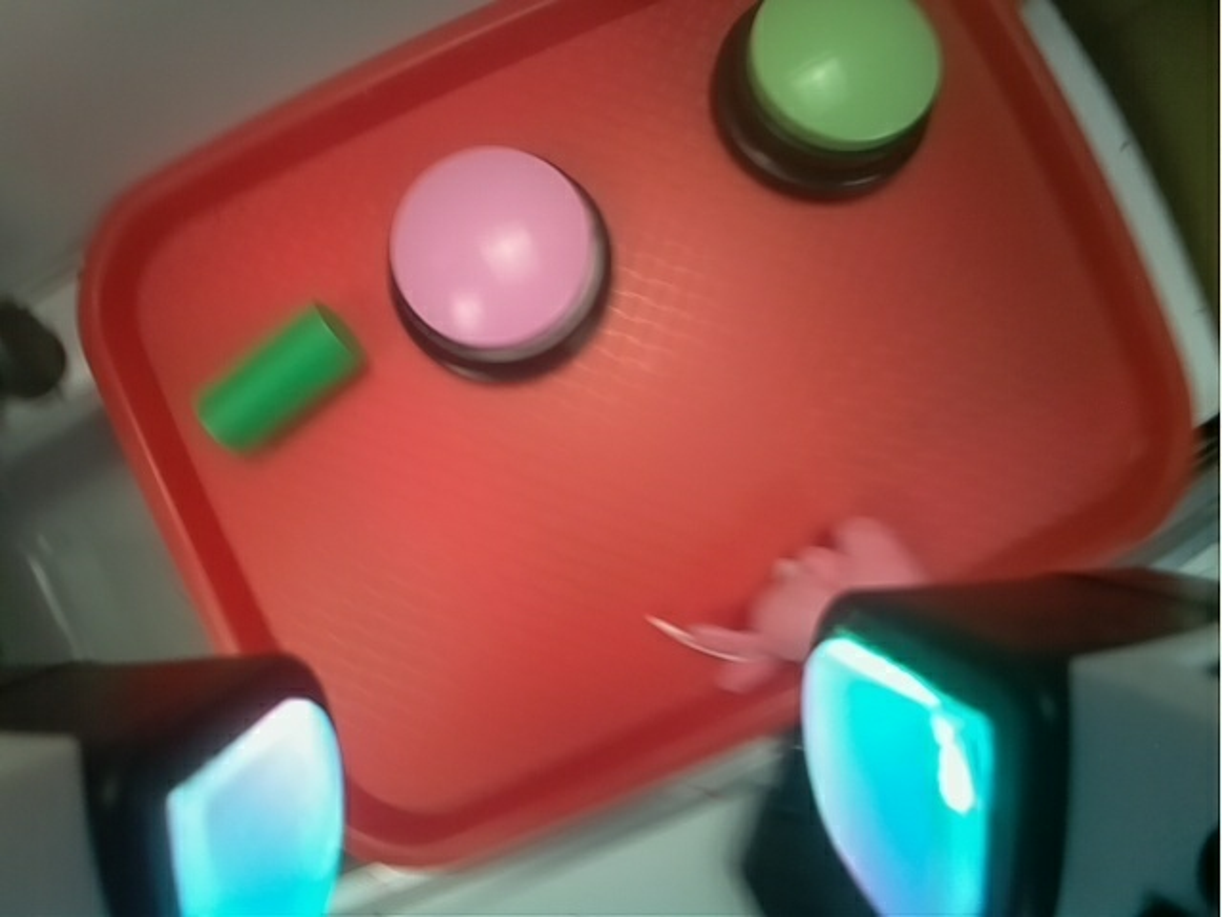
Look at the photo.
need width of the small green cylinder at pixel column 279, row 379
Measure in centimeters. 3.1 centimeters
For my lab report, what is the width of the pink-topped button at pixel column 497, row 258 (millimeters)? 75 millimeters
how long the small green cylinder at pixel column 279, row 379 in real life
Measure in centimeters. 6.7 centimeters
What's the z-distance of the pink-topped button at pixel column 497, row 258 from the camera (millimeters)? 212 millimeters
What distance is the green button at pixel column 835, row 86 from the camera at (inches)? 8.4 inches
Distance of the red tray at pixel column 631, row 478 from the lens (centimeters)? 25.6 centimeters
